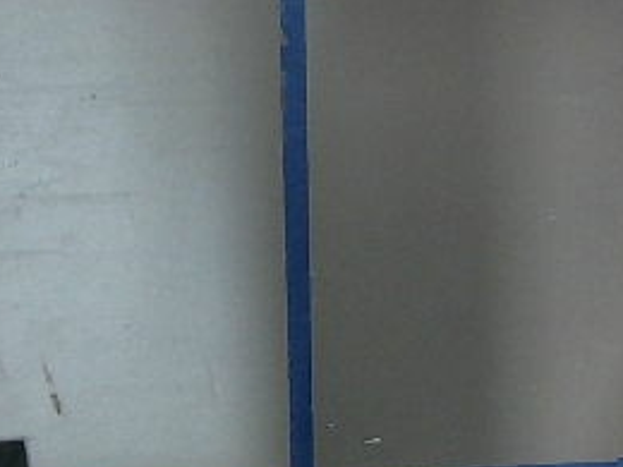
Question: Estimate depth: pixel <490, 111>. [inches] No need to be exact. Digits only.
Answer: 18

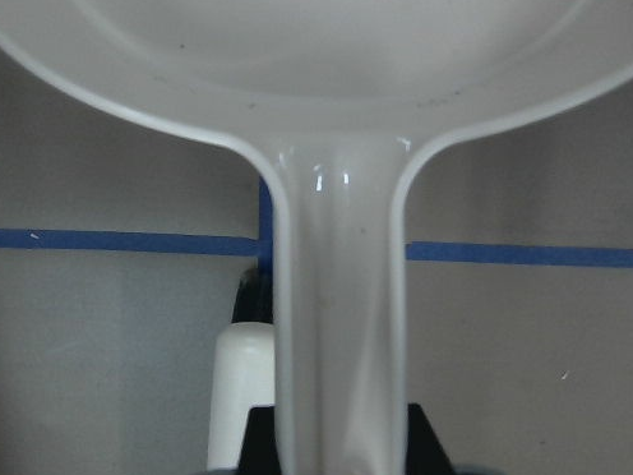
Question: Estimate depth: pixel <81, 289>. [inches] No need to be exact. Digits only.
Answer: 12

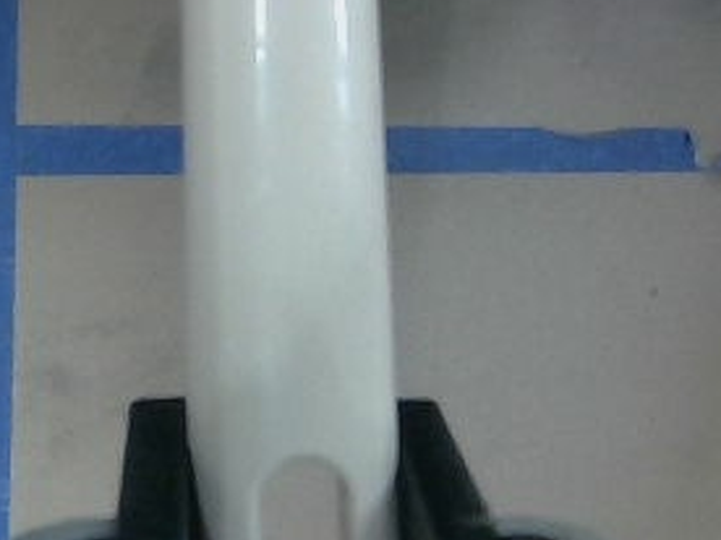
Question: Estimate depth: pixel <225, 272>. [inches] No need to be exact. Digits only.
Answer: 5

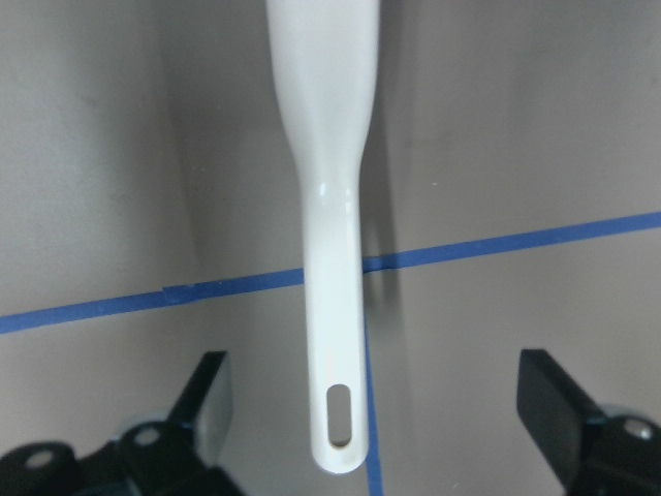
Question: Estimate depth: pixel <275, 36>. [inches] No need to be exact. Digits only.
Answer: 7

